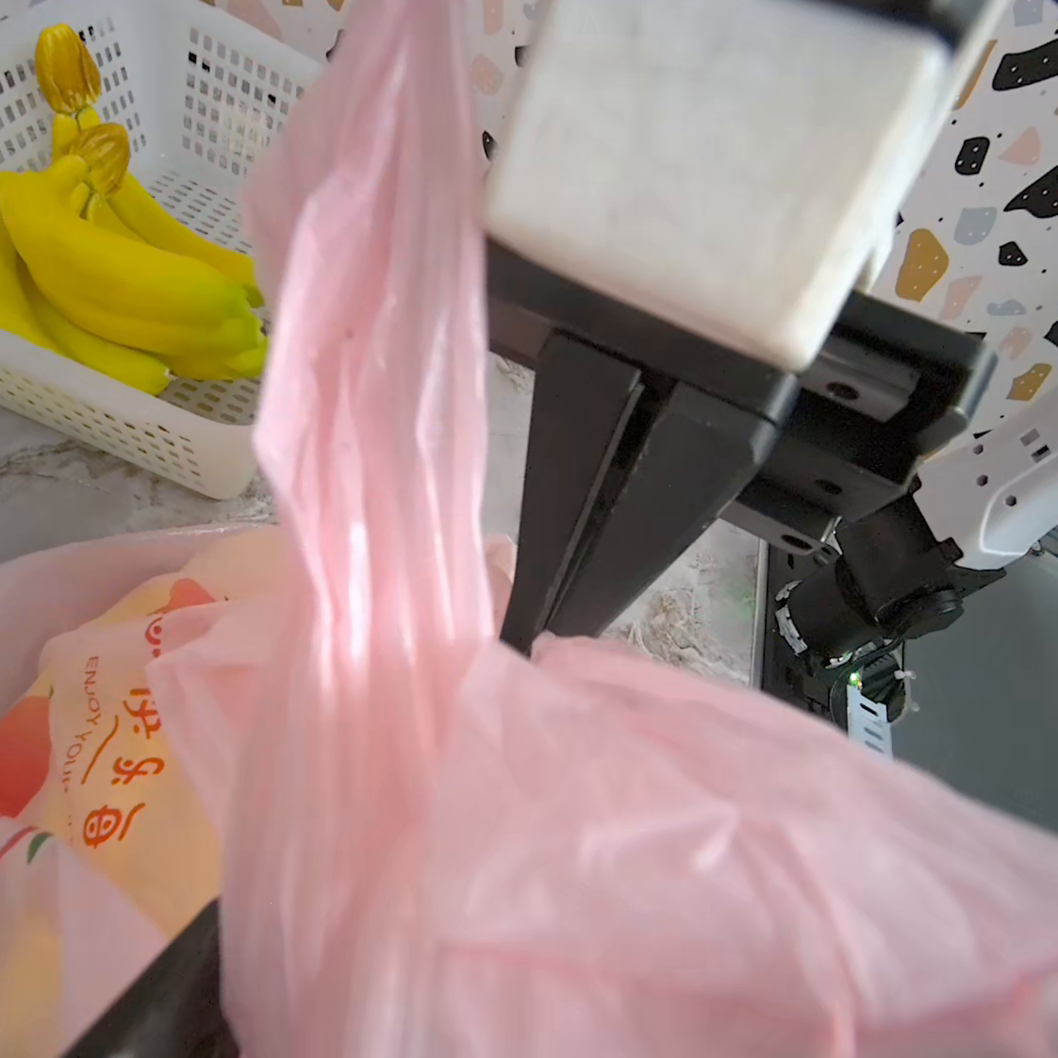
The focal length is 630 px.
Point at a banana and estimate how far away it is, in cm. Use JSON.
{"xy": [75, 338], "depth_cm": 37.1}
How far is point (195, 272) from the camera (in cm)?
34.2
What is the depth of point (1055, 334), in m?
0.606
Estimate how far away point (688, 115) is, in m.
0.058
